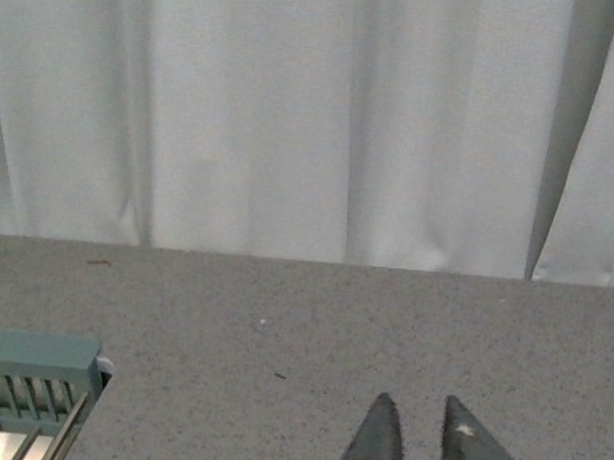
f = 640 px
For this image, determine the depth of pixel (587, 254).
approximately 0.631 m
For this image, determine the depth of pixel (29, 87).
approximately 0.613 m
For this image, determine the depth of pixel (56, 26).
approximately 0.589 m
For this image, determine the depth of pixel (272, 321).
approximately 0.576 m
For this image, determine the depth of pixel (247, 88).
approximately 0.595 m
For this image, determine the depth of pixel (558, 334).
approximately 0.572 m
